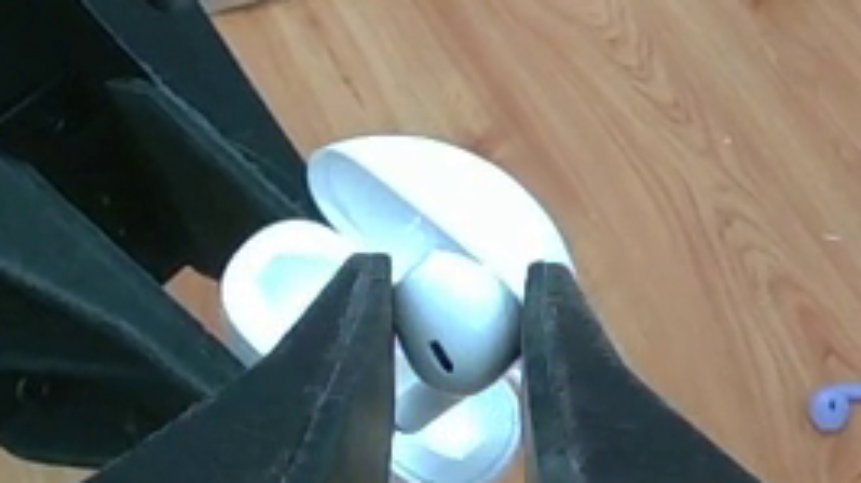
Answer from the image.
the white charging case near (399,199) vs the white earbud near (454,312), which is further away The white charging case.
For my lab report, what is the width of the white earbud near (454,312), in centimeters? The white earbud near (454,312): about 1.6 centimeters.
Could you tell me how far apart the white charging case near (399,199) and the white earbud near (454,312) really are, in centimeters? I'd say 3.3 centimeters.
